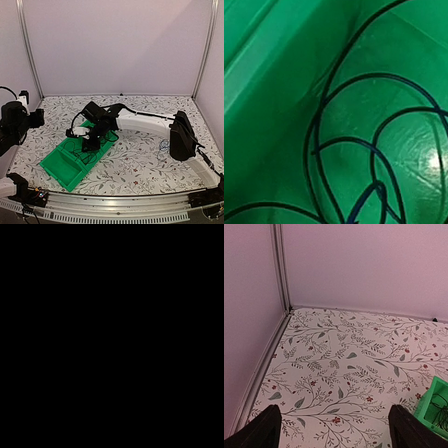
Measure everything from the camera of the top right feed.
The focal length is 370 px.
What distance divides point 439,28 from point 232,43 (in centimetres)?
9.1

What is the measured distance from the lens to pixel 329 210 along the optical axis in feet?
0.54

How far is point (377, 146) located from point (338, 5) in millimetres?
75

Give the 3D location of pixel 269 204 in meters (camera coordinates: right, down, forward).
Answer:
(-0.028, 0.040, 0.155)

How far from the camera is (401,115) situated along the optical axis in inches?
6.50

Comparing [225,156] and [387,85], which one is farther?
[387,85]

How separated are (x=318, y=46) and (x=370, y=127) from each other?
57 mm

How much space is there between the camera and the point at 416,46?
167mm

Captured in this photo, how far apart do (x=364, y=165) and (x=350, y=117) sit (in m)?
0.02

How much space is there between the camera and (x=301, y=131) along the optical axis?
16.7cm

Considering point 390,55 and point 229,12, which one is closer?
point 229,12

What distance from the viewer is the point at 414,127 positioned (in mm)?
164

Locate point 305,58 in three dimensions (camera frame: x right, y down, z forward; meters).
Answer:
(-0.010, -0.017, 0.117)

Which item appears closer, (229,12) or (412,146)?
(229,12)

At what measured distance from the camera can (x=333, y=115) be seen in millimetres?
168

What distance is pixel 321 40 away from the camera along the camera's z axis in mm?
119

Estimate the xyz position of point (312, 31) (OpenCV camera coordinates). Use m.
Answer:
(-0.007, -0.023, 0.104)

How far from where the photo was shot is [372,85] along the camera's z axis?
6.59 inches

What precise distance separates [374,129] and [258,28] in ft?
0.28

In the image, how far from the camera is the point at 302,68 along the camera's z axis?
4.82 inches
